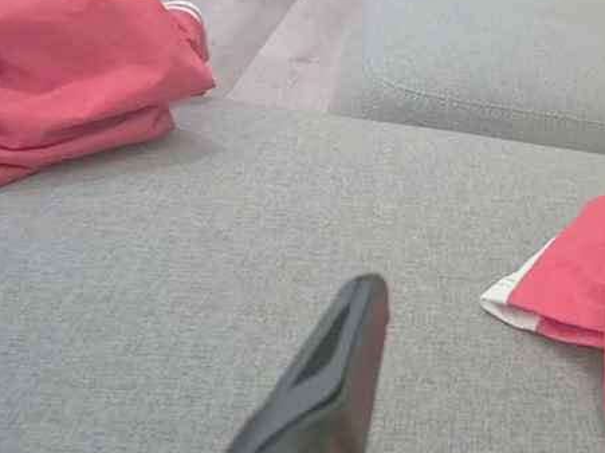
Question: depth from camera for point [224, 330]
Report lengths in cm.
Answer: 28.1

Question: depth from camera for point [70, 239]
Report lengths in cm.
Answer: 33.5

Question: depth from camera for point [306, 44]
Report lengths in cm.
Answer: 171.5

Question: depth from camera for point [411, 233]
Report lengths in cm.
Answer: 33.8

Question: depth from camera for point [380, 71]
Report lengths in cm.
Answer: 67.4

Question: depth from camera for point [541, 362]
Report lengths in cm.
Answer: 25.9

